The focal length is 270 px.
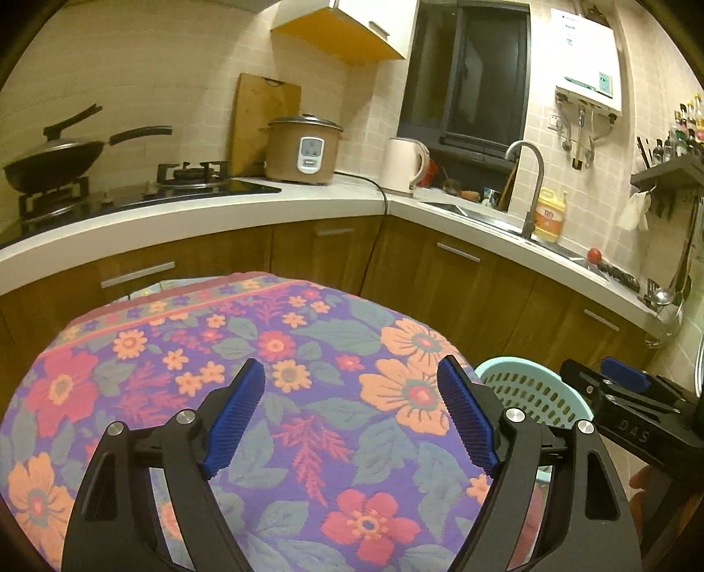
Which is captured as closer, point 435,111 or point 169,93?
point 169,93

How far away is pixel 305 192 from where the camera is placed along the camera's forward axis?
67.9 cm

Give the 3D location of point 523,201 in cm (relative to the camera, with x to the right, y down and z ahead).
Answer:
(80.4, -42.2, 103.8)

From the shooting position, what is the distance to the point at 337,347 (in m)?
0.316

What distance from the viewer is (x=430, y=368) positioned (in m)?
0.304

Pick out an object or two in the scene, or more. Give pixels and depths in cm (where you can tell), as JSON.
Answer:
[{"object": "floral cloth", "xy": [308, 335], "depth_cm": 32.8}, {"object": "wok", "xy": [53, 163]}, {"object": "yellow bottle", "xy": [551, 216], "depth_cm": 91.0}, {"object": "tap", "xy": [540, 173], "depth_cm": 82.7}, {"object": "rice cooker", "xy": [304, 150], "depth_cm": 78.4}, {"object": "kettle", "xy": [402, 165], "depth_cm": 98.3}]

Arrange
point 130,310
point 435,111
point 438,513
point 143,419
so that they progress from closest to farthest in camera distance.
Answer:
1. point 438,513
2. point 143,419
3. point 130,310
4. point 435,111

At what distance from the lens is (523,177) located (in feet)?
3.303

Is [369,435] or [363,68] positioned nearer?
[369,435]

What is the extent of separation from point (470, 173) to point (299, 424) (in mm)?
1404

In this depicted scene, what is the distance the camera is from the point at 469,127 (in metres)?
1.147

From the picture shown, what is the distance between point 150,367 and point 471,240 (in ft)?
2.595

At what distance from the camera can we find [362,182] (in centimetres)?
115.6

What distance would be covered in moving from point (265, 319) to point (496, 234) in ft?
2.152

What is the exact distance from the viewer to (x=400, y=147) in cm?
96.1

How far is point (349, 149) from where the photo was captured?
1.273m

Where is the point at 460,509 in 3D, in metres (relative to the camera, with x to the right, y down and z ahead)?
(0.086, 0.174, 0.150)

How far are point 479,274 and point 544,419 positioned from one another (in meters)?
0.466
